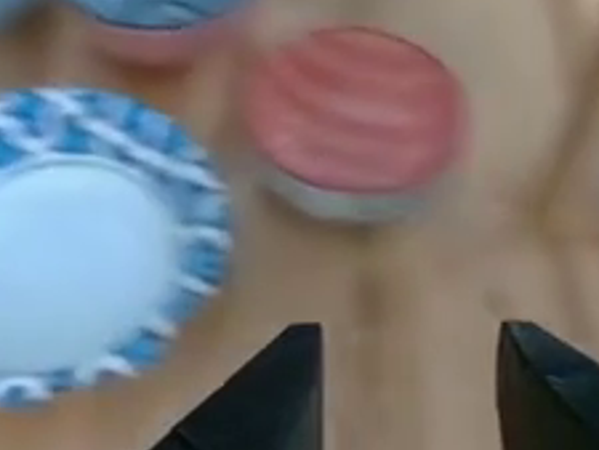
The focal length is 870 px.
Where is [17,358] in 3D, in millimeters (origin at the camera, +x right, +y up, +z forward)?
(-134, -64, 421)

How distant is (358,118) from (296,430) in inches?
15.98

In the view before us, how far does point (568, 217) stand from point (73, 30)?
0.33 m

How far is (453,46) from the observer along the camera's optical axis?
22.38 inches

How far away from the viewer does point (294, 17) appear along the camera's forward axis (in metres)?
0.58

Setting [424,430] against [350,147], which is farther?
[350,147]

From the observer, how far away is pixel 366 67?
0.49m

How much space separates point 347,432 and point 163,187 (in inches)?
6.30

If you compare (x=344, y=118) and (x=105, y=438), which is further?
(x=344, y=118)

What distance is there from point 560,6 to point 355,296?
285mm

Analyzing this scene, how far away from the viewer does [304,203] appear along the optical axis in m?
0.44

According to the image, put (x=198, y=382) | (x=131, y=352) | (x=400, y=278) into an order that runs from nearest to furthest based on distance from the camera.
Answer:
(x=131, y=352) → (x=198, y=382) → (x=400, y=278)

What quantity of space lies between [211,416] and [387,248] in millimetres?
397

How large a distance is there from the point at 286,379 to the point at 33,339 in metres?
0.37

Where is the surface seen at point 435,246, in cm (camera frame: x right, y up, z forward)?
(7.5, -1.2, 47.3)

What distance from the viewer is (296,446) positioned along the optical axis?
0.07 meters

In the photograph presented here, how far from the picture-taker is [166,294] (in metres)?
0.44

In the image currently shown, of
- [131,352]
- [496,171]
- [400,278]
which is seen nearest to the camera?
[131,352]

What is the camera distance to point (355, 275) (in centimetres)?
46.0

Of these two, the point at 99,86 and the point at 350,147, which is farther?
the point at 99,86

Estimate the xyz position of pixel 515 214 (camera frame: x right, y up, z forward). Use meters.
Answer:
(0.124, 0.006, 0.489)

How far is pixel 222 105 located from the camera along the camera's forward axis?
1.730ft

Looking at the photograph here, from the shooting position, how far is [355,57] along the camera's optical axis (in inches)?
19.31
